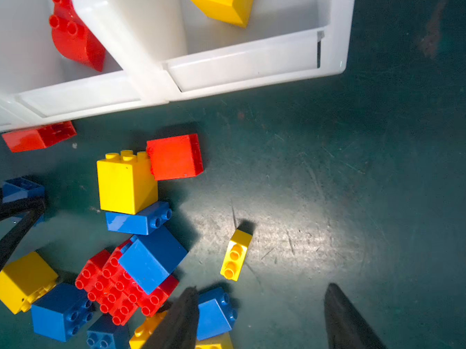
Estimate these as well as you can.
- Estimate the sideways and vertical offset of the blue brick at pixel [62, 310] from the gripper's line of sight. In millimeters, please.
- 185 mm left, 129 mm down
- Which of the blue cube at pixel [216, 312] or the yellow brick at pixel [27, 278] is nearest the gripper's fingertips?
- the blue cube
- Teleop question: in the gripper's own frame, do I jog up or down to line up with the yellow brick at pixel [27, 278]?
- down
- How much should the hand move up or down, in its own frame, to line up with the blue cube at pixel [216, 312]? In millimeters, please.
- 112 mm down
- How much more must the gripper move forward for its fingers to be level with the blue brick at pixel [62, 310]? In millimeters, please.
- 84 mm
